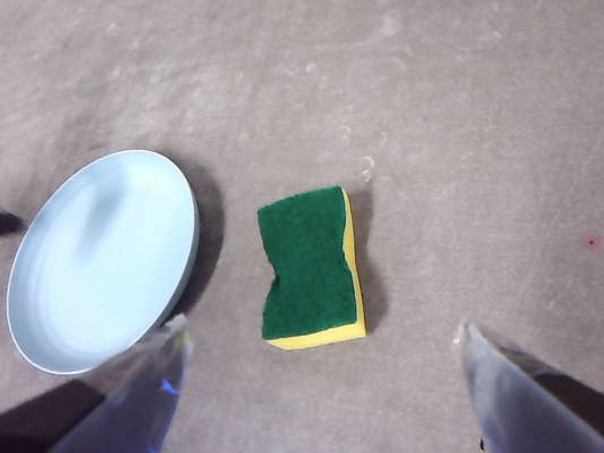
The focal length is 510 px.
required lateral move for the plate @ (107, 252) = left
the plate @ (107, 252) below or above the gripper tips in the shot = above
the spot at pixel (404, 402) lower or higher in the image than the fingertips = lower
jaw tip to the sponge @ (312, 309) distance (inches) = 7
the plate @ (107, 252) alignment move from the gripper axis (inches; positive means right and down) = (-8, 4)
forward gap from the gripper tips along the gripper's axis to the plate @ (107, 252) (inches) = 12
